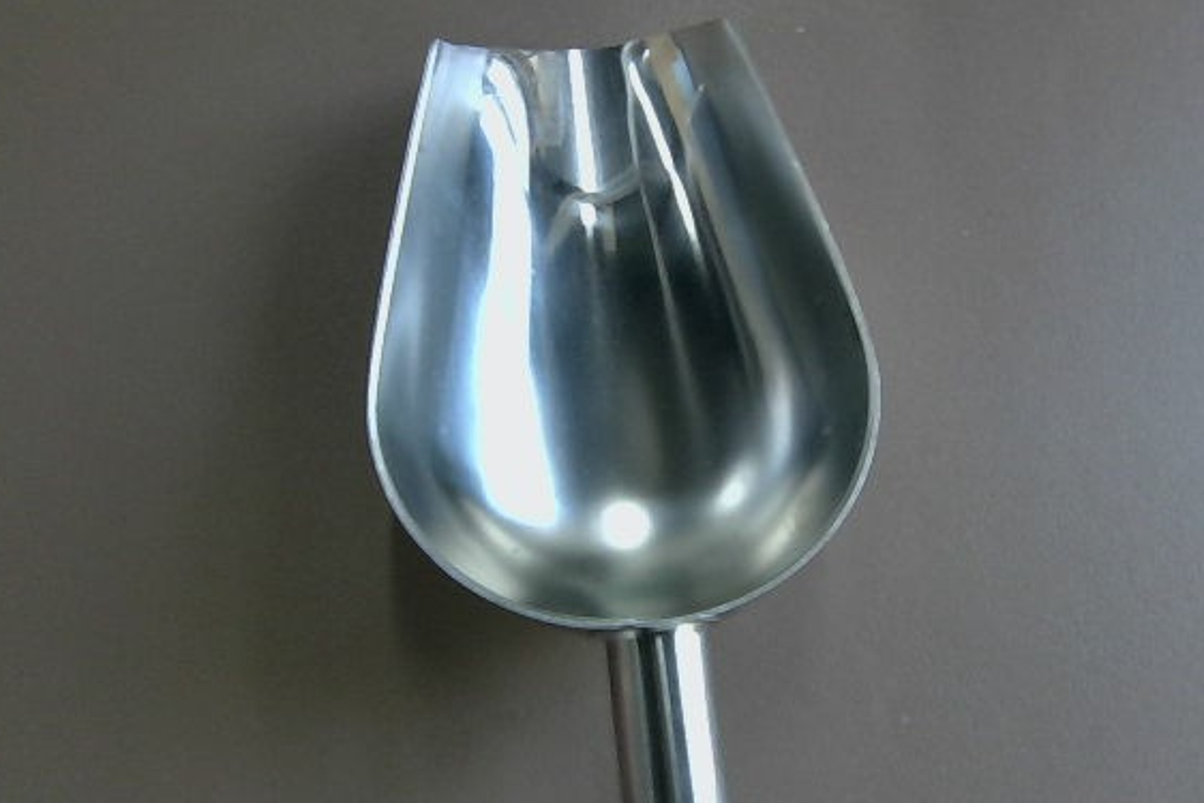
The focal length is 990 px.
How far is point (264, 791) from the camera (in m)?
0.211
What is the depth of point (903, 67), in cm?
24.8
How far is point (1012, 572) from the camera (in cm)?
22.5
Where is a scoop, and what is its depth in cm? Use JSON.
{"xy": [622, 392], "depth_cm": 20.7}
